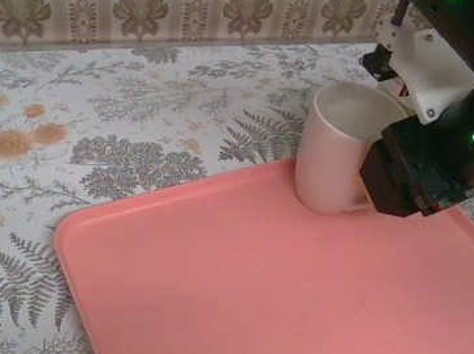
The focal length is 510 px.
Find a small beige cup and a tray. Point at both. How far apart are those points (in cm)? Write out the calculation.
Small beige cup: pixel (349, 113), depth ~ 45.6 cm
Tray: pixel (271, 336), depth ~ 39.9 cm
Difference across the image ~ 20.5 cm
Depth difference = 45.6 - 39.9 = 5.7 cm
Distance = sqrt(difference across the image**2 + depth difference**2) = sqrt(20.5**2 + 5.7**2) = 21.3 cm
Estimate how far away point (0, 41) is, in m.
0.610
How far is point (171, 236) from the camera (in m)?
0.444
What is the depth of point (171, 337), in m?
0.386
